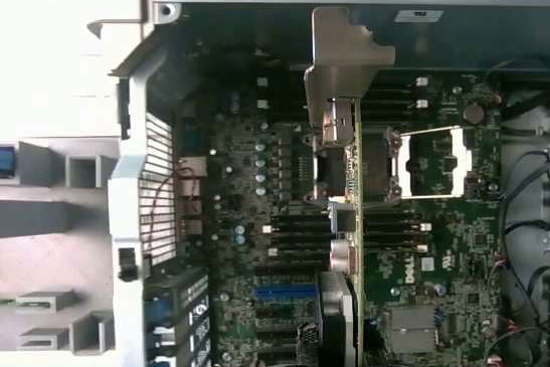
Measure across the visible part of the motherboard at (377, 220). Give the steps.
Actual span ≈ 29.9 cm
Endpoints: (183, 220), (496, 220)
Span in the image = 496 - 183 = 313 px
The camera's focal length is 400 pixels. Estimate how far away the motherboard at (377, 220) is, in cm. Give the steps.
Depth = focal length × actual span / span in the image = 400 × 29.9 / 313 = 38.2 cm
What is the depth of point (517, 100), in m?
0.401
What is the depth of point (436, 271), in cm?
38.9
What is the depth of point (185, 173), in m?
0.344
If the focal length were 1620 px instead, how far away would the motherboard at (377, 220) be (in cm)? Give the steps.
Depth = focal length × actual span / span in the image = 1620 × 29.9 / 313 = 154.8 cm
